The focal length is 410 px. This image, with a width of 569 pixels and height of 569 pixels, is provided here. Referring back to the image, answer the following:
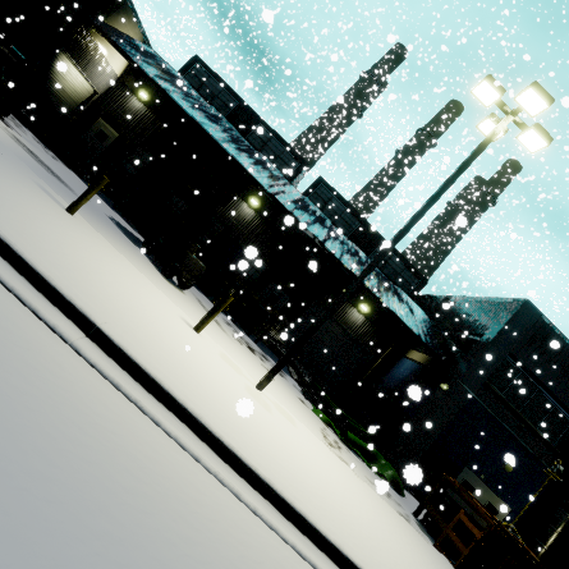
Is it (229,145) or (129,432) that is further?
(229,145)

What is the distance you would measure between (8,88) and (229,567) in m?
16.6

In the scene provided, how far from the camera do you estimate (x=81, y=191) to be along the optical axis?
15648 mm

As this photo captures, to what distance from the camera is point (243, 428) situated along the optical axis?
649cm

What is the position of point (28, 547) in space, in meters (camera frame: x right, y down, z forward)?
(-1.46, 1.50, 2.46)

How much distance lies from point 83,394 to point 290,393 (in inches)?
446

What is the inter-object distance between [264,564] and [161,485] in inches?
53.7

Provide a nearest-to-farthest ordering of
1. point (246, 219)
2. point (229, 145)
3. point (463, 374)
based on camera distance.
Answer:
point (463, 374), point (229, 145), point (246, 219)

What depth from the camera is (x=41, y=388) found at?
12.5 feet

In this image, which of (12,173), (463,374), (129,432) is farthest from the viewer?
(463,374)

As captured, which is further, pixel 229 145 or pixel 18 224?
pixel 229 145

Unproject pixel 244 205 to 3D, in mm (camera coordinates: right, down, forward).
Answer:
(-2403, -4945, 25252)

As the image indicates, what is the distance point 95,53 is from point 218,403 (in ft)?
74.3

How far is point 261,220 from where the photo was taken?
83.0 feet

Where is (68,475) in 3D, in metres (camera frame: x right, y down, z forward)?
(-1.61, 1.42, 3.19)

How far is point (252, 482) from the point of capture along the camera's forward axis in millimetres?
5422

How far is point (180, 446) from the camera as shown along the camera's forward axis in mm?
4976

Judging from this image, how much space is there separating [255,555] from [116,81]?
2728 cm

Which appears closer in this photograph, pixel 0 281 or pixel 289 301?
pixel 0 281

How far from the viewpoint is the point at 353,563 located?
5.51 metres

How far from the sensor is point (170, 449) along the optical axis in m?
4.74

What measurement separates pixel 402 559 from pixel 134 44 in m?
25.2

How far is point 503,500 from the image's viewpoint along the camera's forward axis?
18.7m
